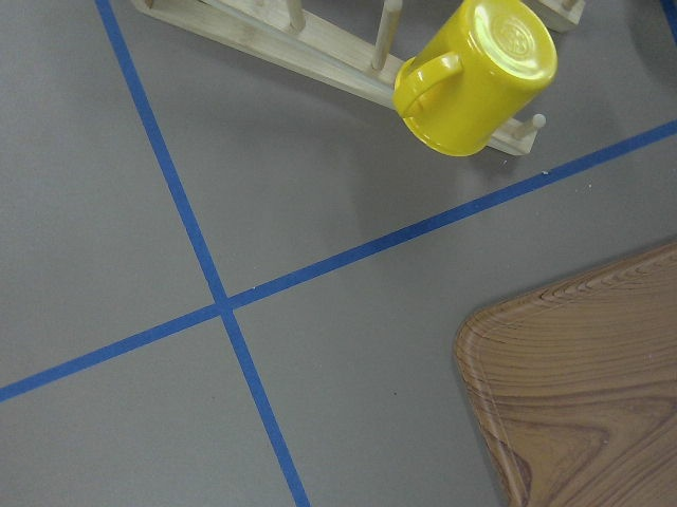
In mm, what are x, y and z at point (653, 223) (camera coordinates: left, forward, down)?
(-241, 375, -25)

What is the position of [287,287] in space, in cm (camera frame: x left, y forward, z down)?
(3.9, 37.4, 2.5)

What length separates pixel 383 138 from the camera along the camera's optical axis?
0.375m

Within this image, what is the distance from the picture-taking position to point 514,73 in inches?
10.24

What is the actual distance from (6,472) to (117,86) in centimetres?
30.9

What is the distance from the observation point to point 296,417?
37.5 cm

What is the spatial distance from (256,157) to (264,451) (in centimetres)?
22.5

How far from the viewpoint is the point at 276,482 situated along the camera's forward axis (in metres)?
0.376

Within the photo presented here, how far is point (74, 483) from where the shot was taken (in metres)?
0.374

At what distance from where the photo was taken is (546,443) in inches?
14.41

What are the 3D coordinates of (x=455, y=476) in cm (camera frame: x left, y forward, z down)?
(-8.9, 37.6, 17.0)

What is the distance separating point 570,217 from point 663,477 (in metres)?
0.209

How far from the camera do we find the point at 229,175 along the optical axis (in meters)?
0.373

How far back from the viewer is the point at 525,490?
0.368 m

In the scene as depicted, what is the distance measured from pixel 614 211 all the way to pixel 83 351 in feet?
1.376

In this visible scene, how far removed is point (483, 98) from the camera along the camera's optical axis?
0.896 feet

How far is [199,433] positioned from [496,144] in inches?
12.26

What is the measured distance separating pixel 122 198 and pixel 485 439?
0.332m
